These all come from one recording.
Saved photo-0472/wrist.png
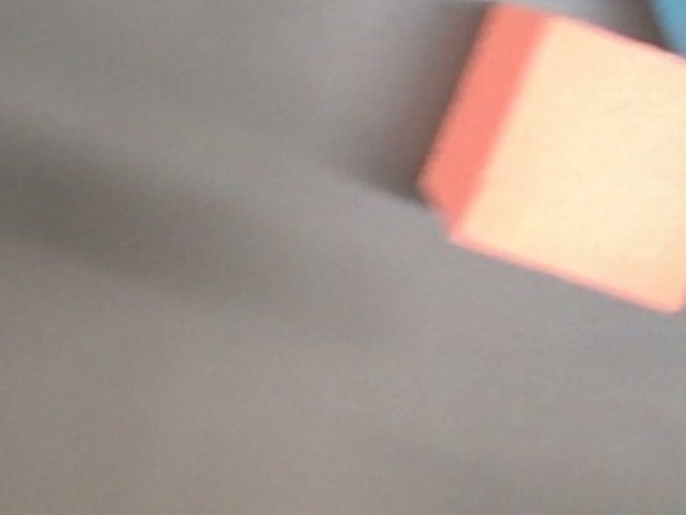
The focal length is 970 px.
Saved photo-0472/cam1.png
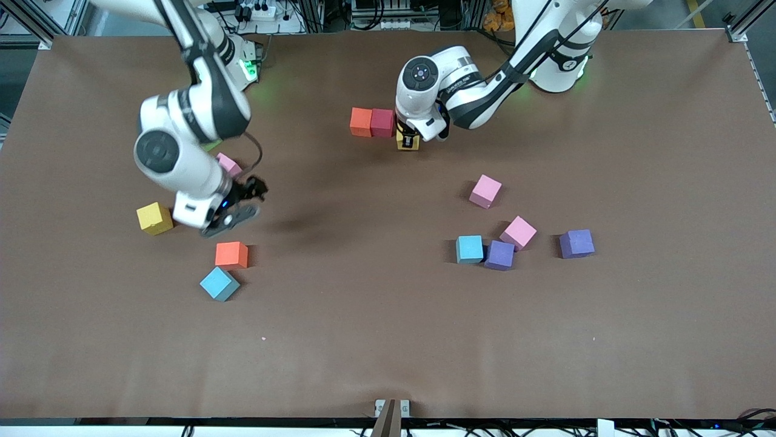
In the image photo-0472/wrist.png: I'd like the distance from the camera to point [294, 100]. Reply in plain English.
29.1cm from the camera.
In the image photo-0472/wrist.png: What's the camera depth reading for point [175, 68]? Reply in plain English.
About 28.6cm from the camera.
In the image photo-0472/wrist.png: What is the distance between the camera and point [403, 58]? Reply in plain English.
It's about 28.9cm away.
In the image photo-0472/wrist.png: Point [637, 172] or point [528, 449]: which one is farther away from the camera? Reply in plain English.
Point [528, 449] is the more distant one.
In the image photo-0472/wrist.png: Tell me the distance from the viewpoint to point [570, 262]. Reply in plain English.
Roughly 24.9cm from the viewpoint.
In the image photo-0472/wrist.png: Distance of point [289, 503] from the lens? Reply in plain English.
It's 33.2cm away.
